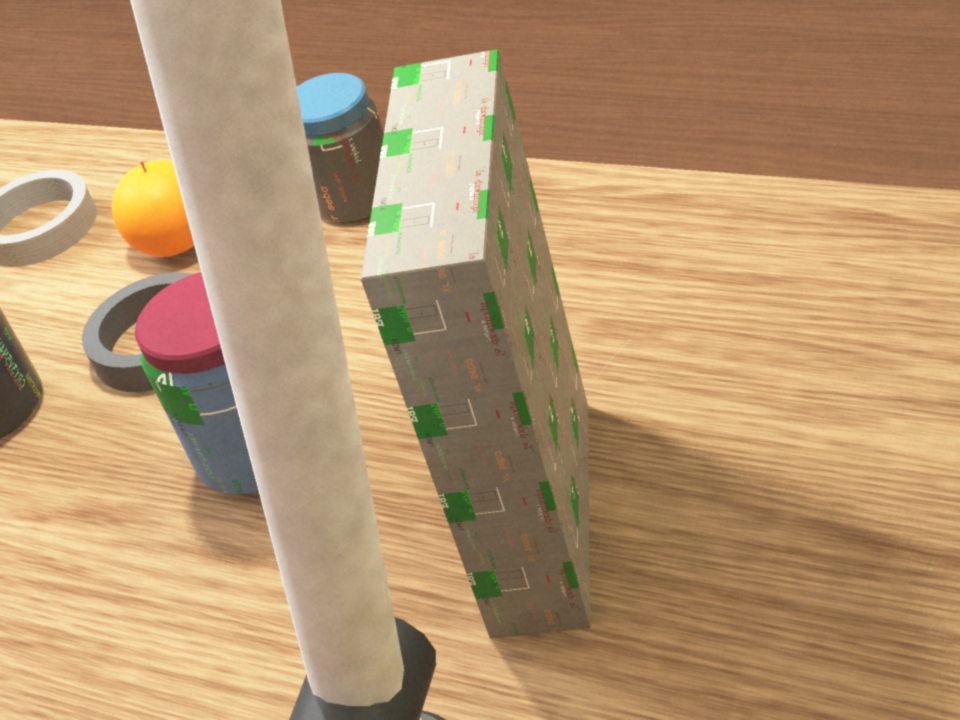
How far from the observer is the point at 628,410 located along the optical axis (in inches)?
37.28

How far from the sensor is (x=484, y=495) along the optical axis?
2.500 feet

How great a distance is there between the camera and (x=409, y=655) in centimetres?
70.6

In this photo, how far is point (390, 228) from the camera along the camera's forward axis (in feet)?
2.277

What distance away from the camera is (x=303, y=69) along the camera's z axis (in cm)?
259.9

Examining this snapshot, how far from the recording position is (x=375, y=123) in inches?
44.31

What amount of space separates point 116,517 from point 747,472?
0.400 m

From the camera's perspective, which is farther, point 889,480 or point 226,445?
point 226,445

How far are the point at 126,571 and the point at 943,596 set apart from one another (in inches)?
18.92

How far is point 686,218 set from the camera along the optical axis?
1.074 m

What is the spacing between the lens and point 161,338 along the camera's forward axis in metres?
0.907

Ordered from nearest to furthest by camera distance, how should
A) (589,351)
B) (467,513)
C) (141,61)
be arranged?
1. (467,513)
2. (589,351)
3. (141,61)

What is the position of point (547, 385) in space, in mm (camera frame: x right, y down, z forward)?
(35, 13, 796)

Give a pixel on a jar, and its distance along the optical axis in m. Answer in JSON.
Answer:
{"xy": [342, 144], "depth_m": 1.110}

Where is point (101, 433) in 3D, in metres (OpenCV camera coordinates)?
(-0.258, 0.050, 1.046)

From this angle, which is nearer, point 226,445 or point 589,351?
point 226,445

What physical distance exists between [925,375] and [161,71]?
58.9cm

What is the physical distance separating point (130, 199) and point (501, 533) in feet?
1.626
